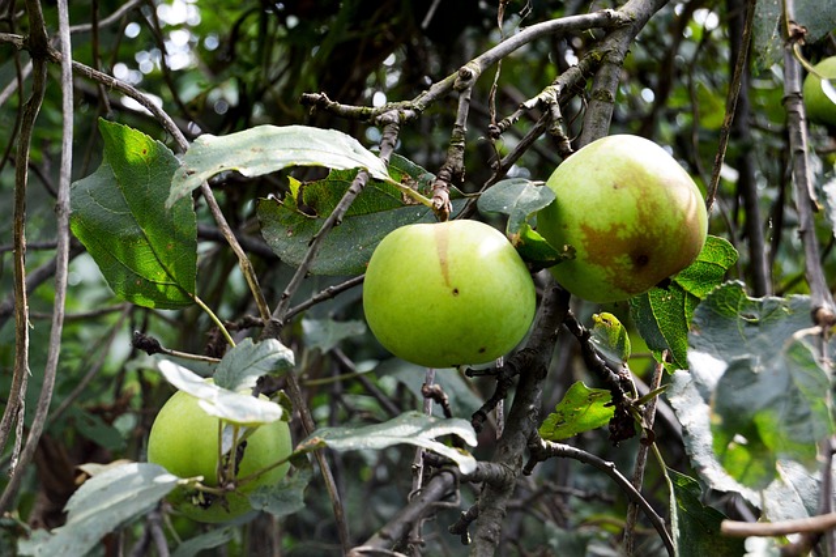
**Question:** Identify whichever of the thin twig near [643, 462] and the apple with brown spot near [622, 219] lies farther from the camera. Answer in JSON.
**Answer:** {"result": "thin twig"}

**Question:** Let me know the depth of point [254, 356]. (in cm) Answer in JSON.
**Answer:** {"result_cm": 51.6}

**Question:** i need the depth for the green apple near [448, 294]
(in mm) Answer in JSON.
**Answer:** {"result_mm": 520}

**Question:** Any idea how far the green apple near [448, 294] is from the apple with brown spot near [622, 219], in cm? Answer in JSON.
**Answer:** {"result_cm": 7.5}

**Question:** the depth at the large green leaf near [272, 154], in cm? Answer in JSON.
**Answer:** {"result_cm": 52.3}

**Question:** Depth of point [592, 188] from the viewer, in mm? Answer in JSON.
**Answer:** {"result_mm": 547}

